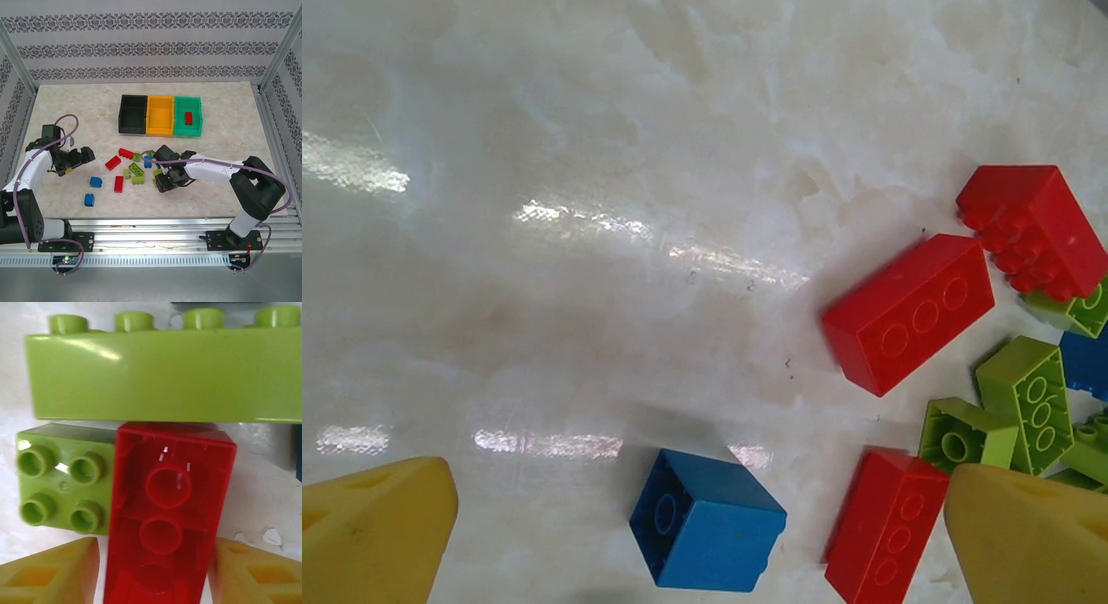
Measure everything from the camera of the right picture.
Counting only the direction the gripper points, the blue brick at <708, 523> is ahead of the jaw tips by 4.0 cm.
